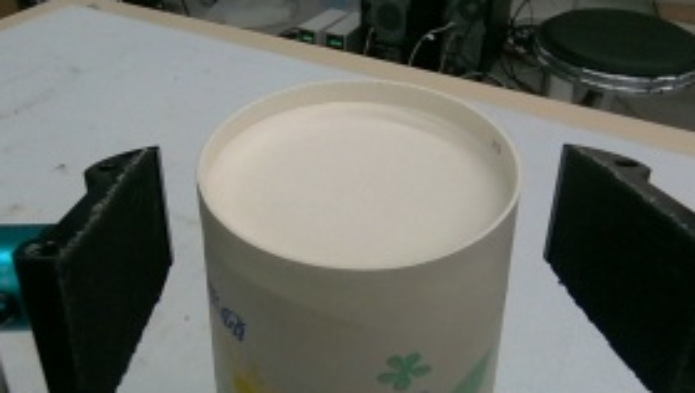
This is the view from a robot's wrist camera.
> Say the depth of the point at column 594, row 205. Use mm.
100 millimetres
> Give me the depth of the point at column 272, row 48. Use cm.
57.1 centimetres
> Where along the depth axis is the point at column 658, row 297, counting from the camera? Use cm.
8.4 centimetres
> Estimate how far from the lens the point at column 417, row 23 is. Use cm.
172.2 centimetres
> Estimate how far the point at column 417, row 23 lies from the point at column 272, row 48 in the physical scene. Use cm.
125.0 centimetres
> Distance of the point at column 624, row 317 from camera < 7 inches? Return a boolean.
true
